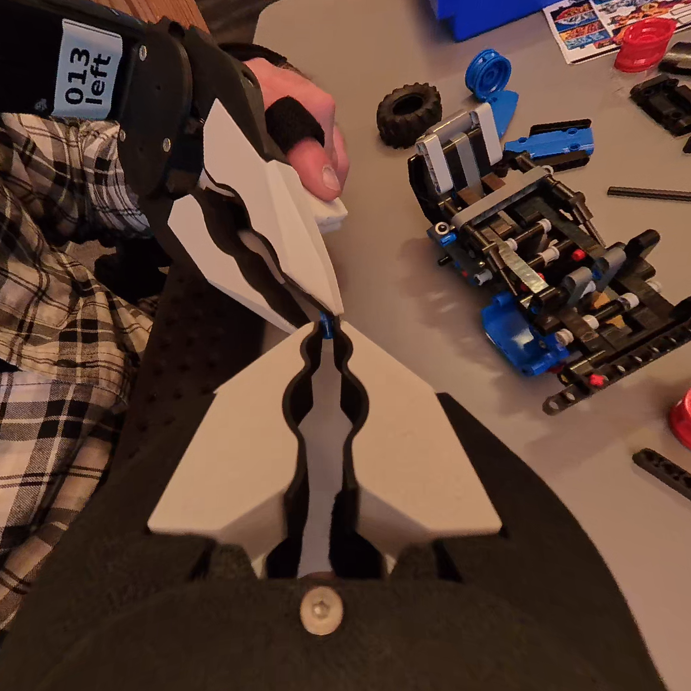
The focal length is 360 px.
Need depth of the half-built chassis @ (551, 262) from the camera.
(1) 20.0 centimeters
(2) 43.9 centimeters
(1) 20.0 centimeters
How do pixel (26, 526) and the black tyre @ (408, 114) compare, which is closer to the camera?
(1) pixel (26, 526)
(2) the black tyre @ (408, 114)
(1) pixel (26, 526)
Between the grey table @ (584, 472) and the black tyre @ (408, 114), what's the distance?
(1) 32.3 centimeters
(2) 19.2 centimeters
(1) 32.3 centimeters
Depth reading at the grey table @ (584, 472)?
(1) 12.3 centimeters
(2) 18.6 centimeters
(2) 18.6 centimeters
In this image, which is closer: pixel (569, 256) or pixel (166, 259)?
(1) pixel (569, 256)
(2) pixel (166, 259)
(1) pixel (569, 256)
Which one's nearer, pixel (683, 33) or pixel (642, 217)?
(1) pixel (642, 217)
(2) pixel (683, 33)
(1) pixel (642, 217)
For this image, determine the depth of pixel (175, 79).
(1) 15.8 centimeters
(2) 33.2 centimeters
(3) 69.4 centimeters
(1) 15.8 centimeters
